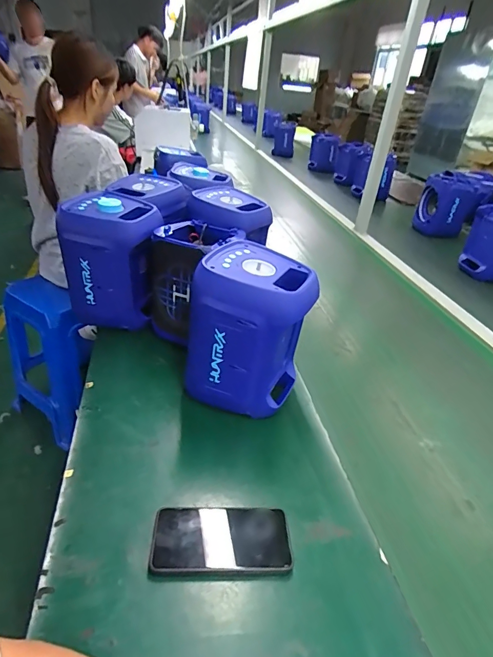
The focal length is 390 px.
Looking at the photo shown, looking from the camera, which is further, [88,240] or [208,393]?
[88,240]

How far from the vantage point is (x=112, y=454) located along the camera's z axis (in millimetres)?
565

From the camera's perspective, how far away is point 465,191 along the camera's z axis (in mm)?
1629

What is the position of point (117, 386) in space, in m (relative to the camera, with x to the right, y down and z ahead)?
(-0.228, 0.103, 0.684)

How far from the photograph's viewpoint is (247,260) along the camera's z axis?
0.604 m

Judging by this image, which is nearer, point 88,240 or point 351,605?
point 351,605

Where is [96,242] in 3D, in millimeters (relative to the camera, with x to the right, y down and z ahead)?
(-282, -162, 727)

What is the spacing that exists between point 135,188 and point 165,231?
0.871 ft

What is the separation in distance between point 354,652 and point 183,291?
1.873 feet

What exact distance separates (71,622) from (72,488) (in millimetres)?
159

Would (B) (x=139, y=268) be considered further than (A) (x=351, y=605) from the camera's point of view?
Yes

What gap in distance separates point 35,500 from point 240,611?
1071 mm

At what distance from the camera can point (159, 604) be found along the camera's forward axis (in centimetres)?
40.9

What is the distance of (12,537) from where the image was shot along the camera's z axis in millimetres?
1154

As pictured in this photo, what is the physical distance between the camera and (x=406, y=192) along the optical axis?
2589 millimetres

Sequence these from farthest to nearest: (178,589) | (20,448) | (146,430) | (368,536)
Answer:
(20,448)
(146,430)
(368,536)
(178,589)

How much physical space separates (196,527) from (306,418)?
0.848ft

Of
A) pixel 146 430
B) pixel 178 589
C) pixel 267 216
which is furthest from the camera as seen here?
pixel 267 216

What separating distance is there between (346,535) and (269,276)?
36.4cm

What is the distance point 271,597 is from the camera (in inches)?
16.94

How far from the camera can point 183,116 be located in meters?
2.514

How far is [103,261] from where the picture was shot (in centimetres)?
75.0

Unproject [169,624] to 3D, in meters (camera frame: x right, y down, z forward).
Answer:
(-0.078, 0.302, 0.396)
